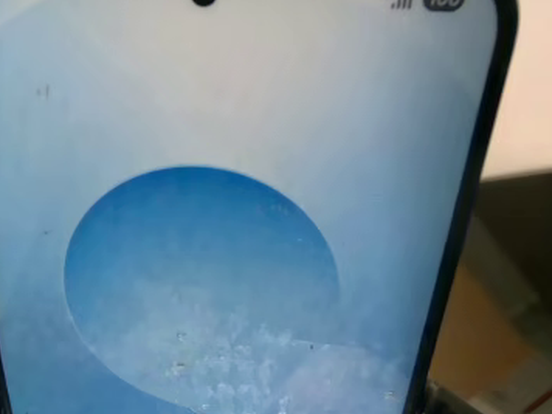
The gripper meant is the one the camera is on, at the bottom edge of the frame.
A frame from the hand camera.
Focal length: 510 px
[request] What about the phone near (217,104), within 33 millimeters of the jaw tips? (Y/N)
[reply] N
